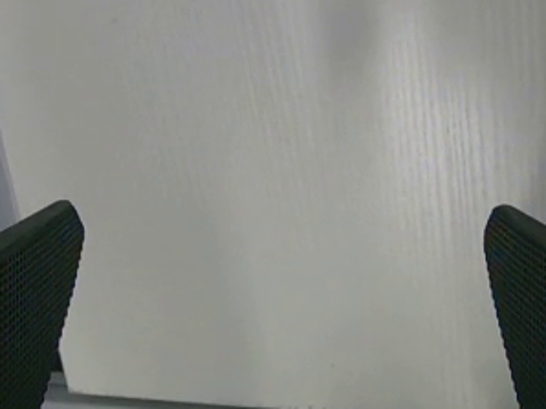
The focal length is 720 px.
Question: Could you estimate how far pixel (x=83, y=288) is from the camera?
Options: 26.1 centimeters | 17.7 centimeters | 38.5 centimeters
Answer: 38.5 centimeters

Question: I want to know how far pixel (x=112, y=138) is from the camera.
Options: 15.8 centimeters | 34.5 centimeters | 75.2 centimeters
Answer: 34.5 centimeters

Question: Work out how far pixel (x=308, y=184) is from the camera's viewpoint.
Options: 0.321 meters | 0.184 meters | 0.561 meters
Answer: 0.321 meters

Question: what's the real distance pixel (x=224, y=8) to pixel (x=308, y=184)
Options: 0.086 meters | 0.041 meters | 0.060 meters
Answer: 0.086 meters

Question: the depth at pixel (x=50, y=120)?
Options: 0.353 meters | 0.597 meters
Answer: 0.353 meters

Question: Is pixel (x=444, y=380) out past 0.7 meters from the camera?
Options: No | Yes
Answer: No

